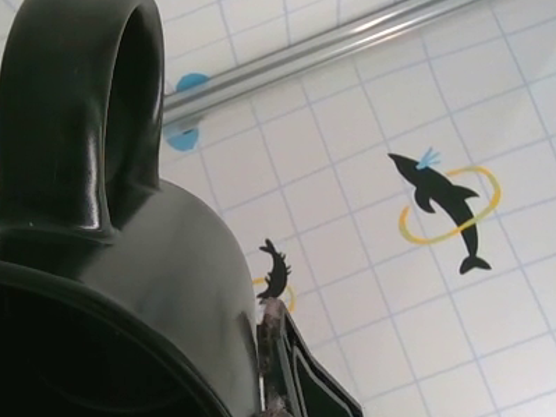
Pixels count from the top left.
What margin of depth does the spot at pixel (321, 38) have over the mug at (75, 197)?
roughly 65.8 centimetres
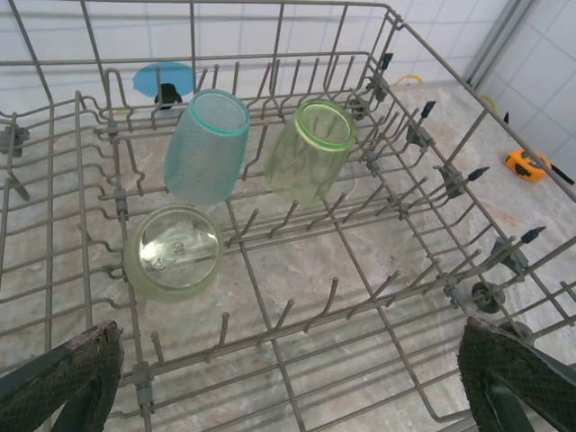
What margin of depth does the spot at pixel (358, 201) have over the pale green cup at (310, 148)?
roughly 13.6 centimetres
